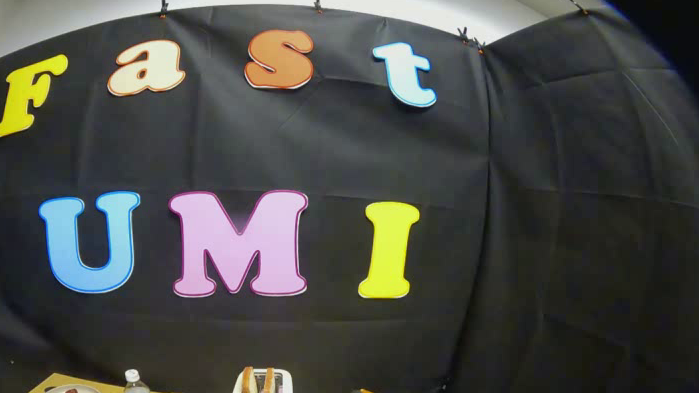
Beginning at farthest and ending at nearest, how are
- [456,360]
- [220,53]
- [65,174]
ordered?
[456,360] → [220,53] → [65,174]

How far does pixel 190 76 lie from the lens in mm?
762

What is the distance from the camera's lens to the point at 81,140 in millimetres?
659

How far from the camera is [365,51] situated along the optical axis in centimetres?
90.8

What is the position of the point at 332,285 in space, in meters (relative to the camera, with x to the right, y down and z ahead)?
(-0.040, 0.257, 0.805)

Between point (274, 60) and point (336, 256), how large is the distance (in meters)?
0.64

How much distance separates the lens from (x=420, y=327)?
870mm

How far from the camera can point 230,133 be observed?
2.548 feet

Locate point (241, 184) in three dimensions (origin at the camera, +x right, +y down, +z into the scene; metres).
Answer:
(-0.258, -0.040, 0.770)

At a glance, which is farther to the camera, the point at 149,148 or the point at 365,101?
the point at 365,101

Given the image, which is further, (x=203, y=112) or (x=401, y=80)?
(x=401, y=80)

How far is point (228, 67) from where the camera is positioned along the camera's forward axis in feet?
2.60

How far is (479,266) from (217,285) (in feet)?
2.51

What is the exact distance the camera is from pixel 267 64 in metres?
0.83

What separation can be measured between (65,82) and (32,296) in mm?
755

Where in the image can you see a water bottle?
[135, 390]

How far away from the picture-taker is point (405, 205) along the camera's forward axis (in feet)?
2.90

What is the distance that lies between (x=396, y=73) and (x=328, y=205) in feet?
1.67
